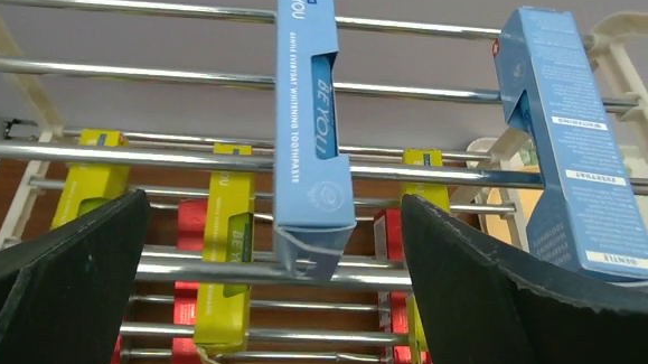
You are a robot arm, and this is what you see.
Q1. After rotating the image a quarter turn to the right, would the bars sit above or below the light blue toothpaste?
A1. above

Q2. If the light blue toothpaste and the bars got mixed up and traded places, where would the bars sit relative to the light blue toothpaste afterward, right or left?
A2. right

